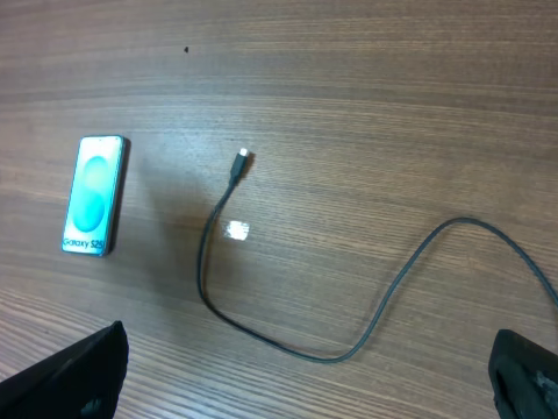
sensor-to-surface at (138, 247) distance: 44.1 cm.
distance camera to the surface at (467, 29): 34.7 cm.
how much farther the surface at (24, 118) is than the surface at (420, 229): 21.7 cm.
